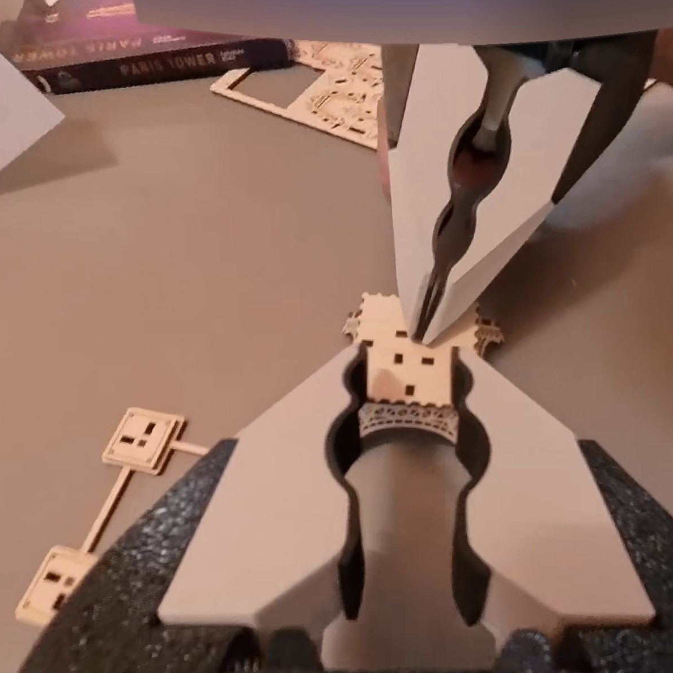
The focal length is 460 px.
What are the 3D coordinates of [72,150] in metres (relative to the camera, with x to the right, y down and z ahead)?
(-0.152, -0.106, 0.324)

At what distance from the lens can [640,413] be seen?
17.2 cm

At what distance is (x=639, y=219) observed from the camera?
0.23 meters

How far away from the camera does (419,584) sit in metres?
0.15

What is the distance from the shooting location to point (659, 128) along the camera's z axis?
10.38 inches

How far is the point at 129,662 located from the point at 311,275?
0.20 m

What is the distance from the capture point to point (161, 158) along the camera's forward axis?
309 millimetres

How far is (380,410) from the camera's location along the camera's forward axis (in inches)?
6.64

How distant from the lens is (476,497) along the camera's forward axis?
75mm

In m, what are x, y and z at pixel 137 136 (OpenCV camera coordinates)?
(-0.115, -0.117, 0.324)

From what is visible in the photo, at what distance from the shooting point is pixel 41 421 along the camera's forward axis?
218 millimetres

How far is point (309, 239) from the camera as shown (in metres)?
0.26

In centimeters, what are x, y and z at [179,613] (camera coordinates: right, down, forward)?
(-2.1, 3.9, 6.3)

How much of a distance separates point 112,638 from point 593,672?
0.06 meters
